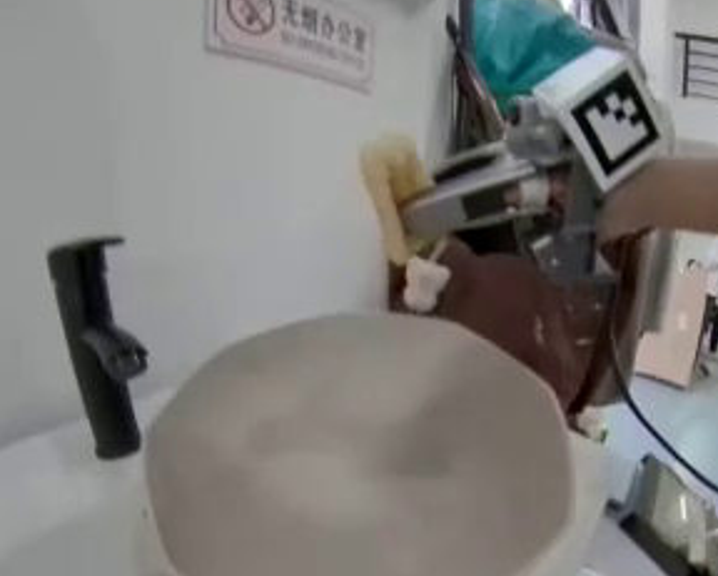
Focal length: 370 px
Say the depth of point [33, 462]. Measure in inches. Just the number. 9.6
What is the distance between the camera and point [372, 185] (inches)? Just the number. 10.7
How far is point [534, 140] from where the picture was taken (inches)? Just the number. 10.4
